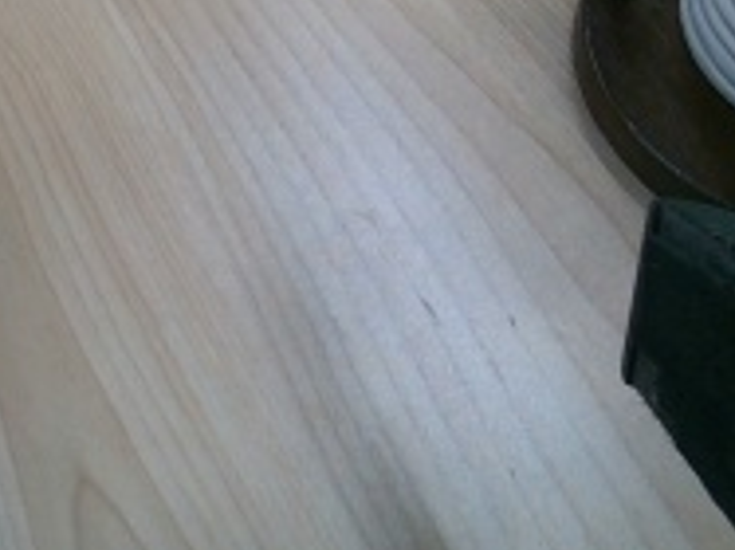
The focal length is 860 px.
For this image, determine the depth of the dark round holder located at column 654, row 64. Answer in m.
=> 0.203
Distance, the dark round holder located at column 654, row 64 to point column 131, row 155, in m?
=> 0.123
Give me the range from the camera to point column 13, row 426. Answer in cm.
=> 17.3
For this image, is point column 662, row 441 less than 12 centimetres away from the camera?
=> No.
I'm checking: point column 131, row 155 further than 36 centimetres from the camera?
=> No.
